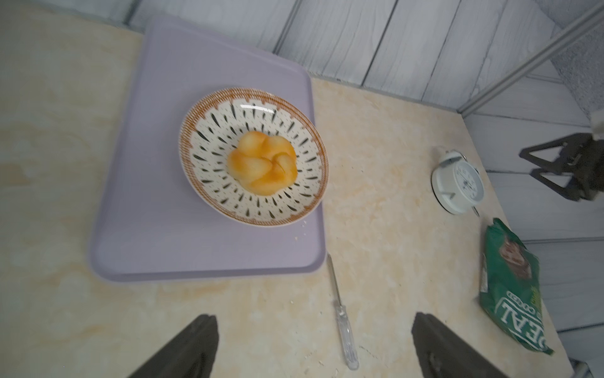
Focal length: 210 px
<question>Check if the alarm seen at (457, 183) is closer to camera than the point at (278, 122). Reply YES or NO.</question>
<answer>NO</answer>
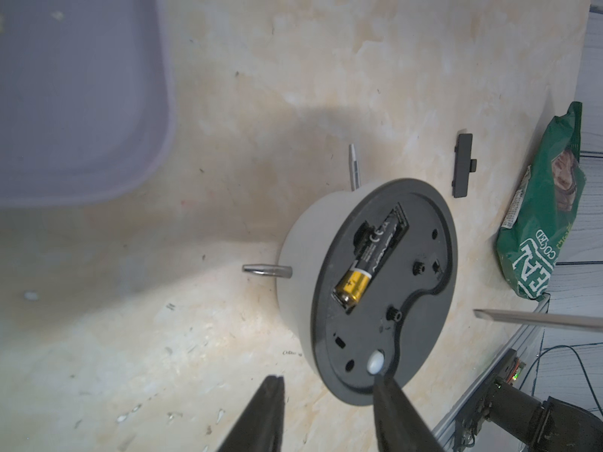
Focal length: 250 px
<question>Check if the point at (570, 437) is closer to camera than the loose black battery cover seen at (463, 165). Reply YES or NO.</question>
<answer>NO</answer>
